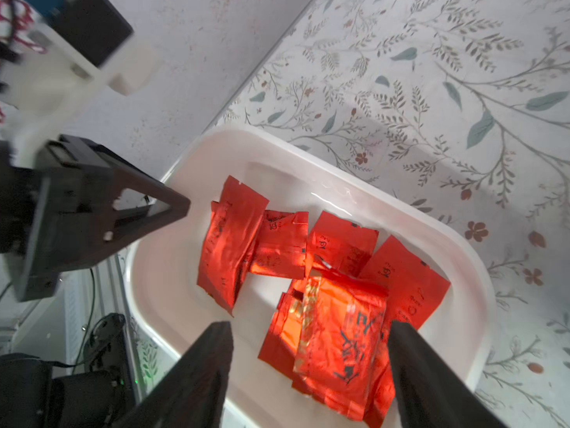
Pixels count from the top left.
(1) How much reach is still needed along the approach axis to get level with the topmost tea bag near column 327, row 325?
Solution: 65 mm.
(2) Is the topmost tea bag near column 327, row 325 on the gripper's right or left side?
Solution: Right.
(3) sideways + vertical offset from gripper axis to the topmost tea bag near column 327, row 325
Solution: 12 mm right / 77 mm down.
